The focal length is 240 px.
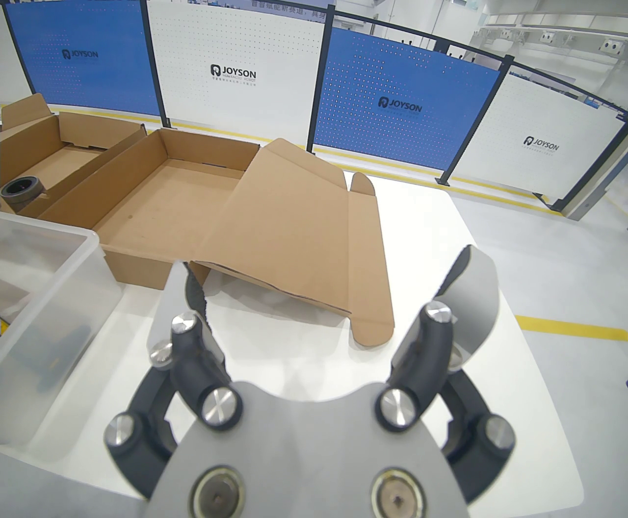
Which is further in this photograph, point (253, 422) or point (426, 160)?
point (426, 160)

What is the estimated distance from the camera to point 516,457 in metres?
0.223

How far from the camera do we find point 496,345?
31.3 centimetres

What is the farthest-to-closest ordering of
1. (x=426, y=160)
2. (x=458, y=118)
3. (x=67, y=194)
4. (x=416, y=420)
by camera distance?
(x=426, y=160) > (x=458, y=118) > (x=67, y=194) > (x=416, y=420)

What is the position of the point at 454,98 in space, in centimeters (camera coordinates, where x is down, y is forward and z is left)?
(-131.0, 197.0, -122.1)

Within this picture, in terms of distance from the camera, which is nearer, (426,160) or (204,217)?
(204,217)

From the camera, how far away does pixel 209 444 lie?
52 mm

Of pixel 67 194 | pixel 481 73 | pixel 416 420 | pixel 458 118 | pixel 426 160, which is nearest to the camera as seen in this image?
pixel 416 420

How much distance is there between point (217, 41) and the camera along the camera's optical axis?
71.76 inches

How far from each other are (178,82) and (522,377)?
2.892 metres

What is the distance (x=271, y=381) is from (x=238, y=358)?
4.5 centimetres

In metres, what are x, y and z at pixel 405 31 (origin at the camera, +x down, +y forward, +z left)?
(-1.694, 1.723, -0.705)

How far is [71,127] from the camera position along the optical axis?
45.6 centimetres

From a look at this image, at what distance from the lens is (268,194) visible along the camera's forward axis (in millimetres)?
380

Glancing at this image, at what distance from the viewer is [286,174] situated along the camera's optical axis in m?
0.440

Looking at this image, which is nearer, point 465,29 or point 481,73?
point 481,73

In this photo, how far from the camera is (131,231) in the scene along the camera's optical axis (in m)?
0.351

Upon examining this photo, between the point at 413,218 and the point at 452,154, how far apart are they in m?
2.355

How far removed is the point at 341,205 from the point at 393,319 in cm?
23.6

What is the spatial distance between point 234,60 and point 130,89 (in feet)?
3.668

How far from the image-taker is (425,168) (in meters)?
2.501

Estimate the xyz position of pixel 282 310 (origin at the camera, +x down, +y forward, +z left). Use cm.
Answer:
(8.0, 30.5, 4.1)

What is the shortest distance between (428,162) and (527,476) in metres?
2.662
